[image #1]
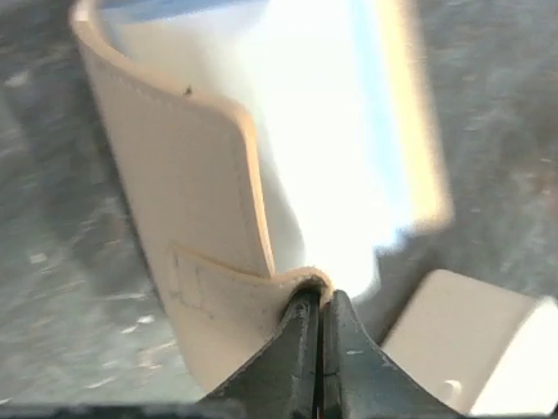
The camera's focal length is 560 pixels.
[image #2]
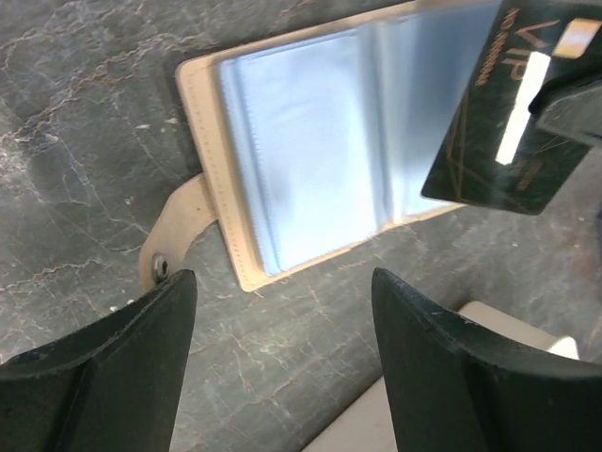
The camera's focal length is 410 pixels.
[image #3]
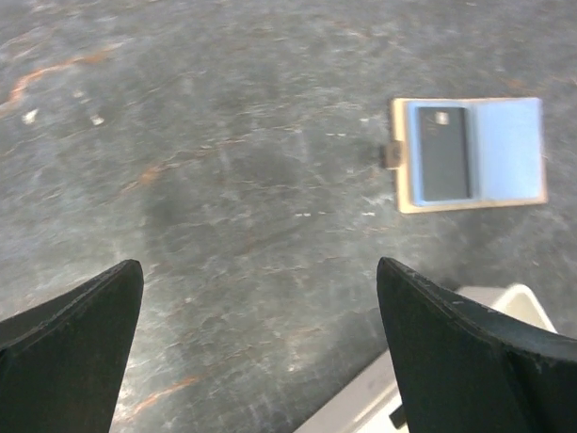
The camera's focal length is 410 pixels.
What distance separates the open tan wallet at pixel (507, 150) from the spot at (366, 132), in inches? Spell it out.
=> six inches
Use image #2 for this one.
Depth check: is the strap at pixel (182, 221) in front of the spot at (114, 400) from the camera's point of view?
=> no
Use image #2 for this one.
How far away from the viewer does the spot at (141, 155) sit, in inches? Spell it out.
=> six inches
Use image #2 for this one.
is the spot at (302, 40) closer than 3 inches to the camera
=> no
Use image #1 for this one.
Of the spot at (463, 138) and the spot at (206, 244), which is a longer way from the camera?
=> the spot at (463, 138)
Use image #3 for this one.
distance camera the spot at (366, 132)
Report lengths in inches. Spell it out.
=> fifteen inches
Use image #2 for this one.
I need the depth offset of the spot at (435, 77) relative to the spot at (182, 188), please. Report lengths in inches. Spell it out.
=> one inch
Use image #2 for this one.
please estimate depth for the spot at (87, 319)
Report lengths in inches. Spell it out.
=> six inches
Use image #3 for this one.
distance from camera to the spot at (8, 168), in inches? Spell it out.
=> eleven inches
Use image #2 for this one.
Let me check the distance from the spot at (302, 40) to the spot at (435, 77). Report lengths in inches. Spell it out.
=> three inches
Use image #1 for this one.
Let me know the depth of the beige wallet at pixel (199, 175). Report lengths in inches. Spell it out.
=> five inches
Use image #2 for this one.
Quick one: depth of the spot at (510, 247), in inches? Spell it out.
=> eleven inches
